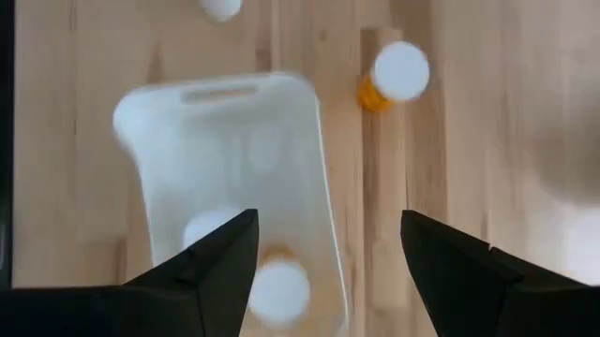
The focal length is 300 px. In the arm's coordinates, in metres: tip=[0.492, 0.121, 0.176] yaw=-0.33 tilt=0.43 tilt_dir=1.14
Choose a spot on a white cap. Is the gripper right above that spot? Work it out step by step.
White cap: at (400, 68)
Where the gripper would land: (306, 202)
Offset right in the picture ≈ 0.068 m
Offset up in the picture ≈ 0.106 m
Picture right, in the arm's axes = (cos(yaw), sin(yaw)) = (cos(-0.33), sin(-0.33)) = (0.946, -0.324)
Picture up, in the arm's axes = (-sin(yaw), cos(yaw)) = (0.324, 0.946)
Move = offset right × picture right + offset up × picture up = 0.068 × (0.946, -0.324) + 0.106 × (0.324, 0.946) = (0.099, 0.078) m
Goal = tip + move = (0.492, 0.121) + (0.099, 0.078) = (0.591, 0.199) m
Length of the move = √(0.099² + 0.078²) = 0.126 m
Lined up (within 0.02 m)? 0.126 ≥ 0.02, so no
